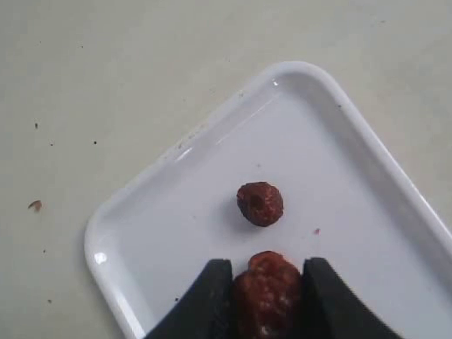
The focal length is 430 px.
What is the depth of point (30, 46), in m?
0.315
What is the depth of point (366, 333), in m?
0.079
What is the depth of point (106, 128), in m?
0.292
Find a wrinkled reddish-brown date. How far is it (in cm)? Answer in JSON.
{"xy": [267, 290], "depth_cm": 10.3}
